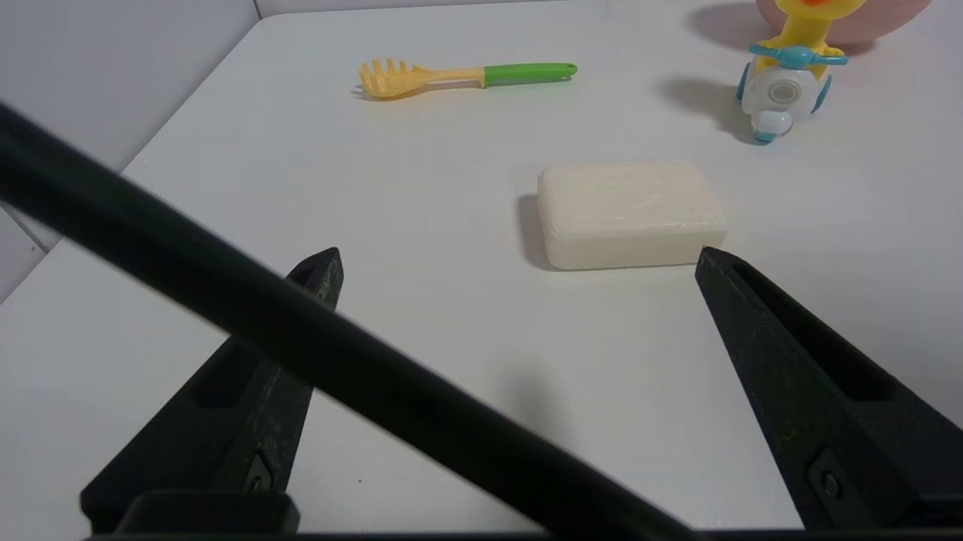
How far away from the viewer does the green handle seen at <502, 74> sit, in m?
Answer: 0.386 m
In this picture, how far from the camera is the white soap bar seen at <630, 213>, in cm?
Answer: 23.3 cm
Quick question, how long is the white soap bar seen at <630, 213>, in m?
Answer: 0.086 m
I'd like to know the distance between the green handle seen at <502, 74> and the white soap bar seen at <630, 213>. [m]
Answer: 0.207 m
